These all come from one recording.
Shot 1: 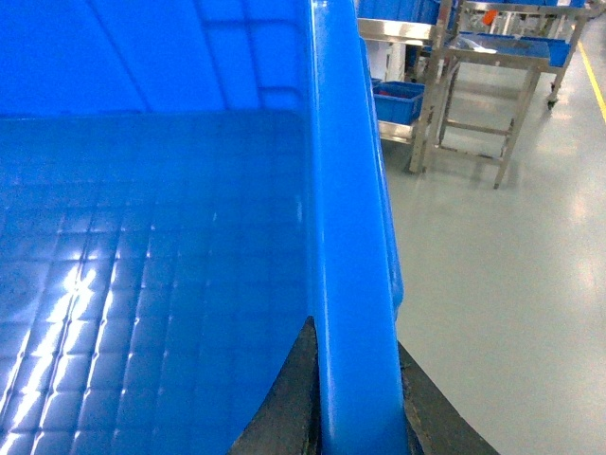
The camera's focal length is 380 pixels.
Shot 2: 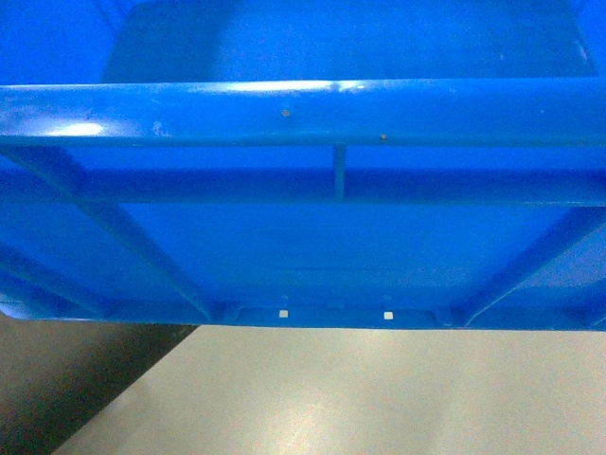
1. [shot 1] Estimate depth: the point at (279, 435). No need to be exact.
6 centimeters
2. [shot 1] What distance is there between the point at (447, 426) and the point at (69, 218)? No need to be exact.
29 centimeters
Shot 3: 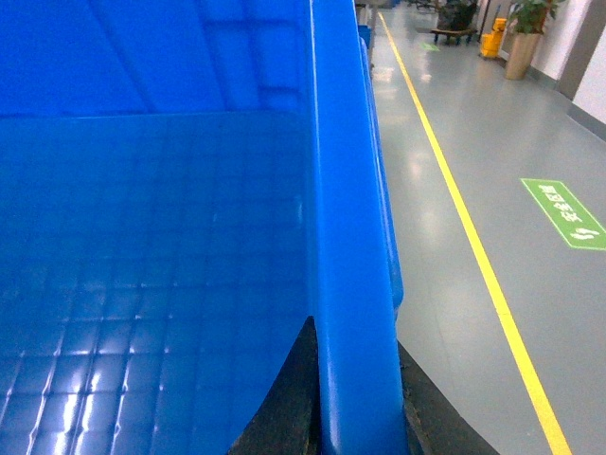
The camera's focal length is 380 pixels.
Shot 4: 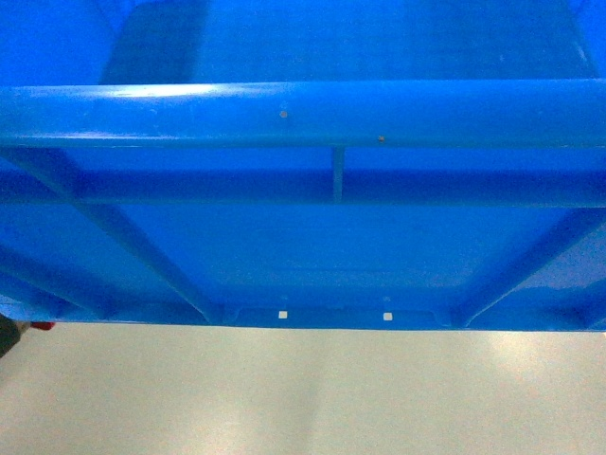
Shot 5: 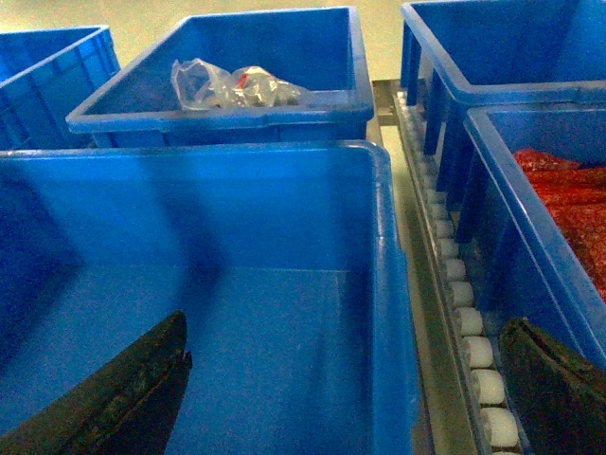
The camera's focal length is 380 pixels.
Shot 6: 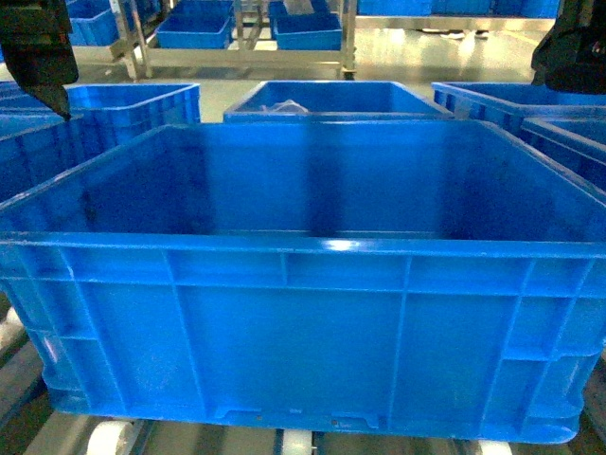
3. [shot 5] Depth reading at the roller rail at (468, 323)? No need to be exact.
41 centimeters
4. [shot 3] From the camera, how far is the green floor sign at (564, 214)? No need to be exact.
215 centimeters
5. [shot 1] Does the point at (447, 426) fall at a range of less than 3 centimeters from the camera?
Nope
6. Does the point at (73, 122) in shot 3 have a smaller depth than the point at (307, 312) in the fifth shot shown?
Yep
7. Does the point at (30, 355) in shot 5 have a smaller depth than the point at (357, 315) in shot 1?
Nope
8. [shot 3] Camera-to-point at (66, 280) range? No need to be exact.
25 centimeters
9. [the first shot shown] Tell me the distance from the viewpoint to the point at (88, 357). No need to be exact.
23 centimeters
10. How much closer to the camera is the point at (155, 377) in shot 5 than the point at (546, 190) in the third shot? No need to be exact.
227 centimeters
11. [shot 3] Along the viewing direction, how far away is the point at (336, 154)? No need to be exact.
10 centimeters
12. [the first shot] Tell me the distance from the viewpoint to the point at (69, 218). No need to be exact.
28 centimeters
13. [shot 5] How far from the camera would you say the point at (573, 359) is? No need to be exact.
8 centimeters
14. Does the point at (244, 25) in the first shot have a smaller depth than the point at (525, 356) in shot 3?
Yep
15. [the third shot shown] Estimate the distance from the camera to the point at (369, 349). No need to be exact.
7 centimeters
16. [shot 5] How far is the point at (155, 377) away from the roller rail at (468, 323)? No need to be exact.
39 centimeters
